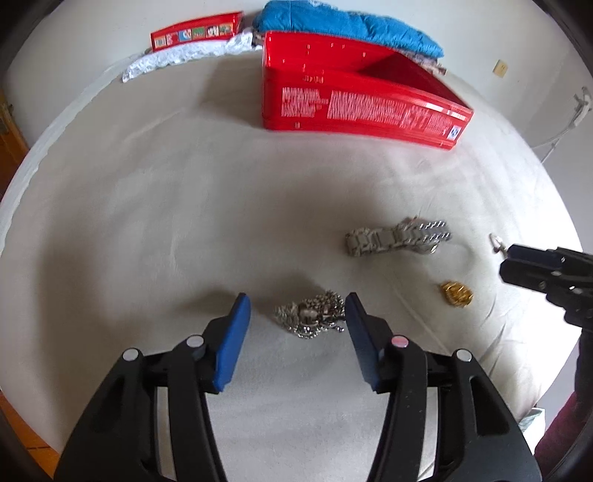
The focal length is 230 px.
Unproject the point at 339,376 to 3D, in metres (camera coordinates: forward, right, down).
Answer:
(0.113, 0.024, 0.076)

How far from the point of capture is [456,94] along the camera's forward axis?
19.8 centimetres

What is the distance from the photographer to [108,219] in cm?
14.3

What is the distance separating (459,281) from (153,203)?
9.95 inches

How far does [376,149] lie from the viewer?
0.206 meters

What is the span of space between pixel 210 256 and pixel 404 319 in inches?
5.24

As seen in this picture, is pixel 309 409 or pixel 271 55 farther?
pixel 271 55

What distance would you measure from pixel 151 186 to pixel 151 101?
0.649ft

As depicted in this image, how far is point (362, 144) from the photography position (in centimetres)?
20.7

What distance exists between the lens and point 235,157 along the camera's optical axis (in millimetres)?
182

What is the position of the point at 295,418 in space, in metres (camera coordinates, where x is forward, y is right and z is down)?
(0.100, -0.001, 0.097)

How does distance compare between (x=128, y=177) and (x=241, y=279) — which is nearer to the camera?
(x=241, y=279)

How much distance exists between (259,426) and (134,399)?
0.275 feet

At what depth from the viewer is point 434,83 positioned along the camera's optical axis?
230 millimetres

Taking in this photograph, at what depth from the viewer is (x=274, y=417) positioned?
0.099 metres

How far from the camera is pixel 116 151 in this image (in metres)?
0.182
